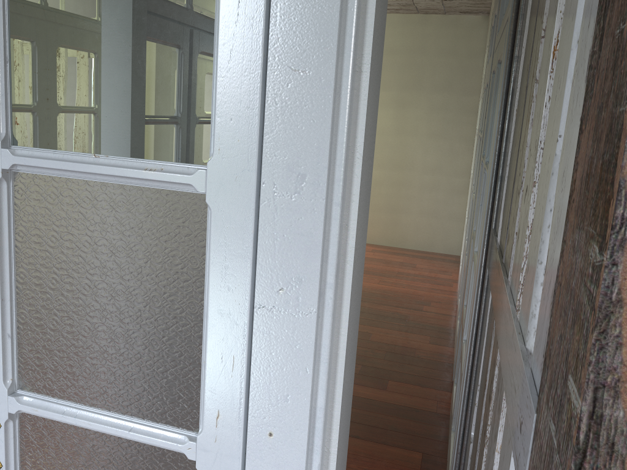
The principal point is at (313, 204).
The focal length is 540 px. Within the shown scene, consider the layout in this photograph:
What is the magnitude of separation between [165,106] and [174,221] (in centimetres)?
17

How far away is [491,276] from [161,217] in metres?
0.96

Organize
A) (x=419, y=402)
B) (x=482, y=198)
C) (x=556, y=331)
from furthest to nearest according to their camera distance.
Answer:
(x=419, y=402), (x=482, y=198), (x=556, y=331)

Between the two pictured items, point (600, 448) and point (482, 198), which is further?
point (482, 198)

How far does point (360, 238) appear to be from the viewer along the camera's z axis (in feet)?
2.61

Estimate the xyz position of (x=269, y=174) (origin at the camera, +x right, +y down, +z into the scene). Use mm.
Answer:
(-60, -41, 742)

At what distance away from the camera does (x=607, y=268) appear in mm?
400

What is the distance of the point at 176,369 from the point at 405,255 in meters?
6.14

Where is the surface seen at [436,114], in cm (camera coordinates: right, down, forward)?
(155, -114, 684)

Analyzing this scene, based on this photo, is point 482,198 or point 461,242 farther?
point 461,242

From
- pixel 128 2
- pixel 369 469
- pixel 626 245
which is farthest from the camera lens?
pixel 369 469

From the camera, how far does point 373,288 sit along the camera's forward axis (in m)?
5.44

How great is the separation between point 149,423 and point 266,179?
18.4 inches

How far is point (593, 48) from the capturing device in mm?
531

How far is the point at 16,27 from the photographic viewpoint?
850mm

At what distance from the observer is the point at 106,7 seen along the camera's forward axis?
803 millimetres

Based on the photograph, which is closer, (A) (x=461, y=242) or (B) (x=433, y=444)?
(B) (x=433, y=444)

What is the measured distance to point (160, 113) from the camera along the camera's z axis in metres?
0.80

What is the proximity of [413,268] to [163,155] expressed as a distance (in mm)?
5664

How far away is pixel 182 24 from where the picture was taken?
0.77m

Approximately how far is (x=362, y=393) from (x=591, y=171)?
3.14 meters

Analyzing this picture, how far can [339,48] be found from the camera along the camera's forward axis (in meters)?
0.70

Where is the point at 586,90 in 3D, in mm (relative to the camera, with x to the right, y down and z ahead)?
(271, -113, 537)
